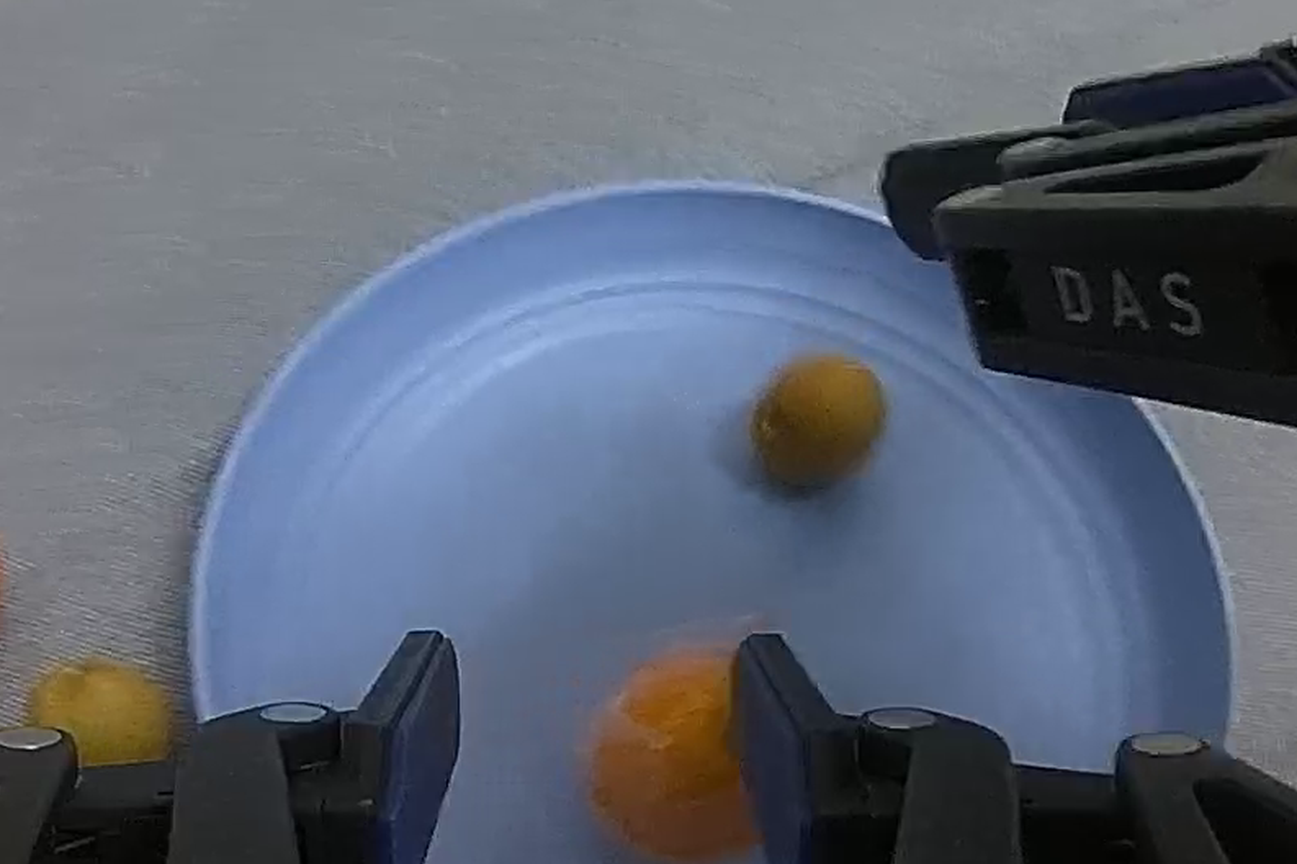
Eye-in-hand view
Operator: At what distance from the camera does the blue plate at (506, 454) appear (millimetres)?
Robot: 257 mm
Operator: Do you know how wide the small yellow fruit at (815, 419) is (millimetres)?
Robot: 31 mm
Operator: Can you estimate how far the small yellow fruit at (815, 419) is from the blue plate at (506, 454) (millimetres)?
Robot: 65 mm
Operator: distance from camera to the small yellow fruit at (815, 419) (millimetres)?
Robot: 250 mm
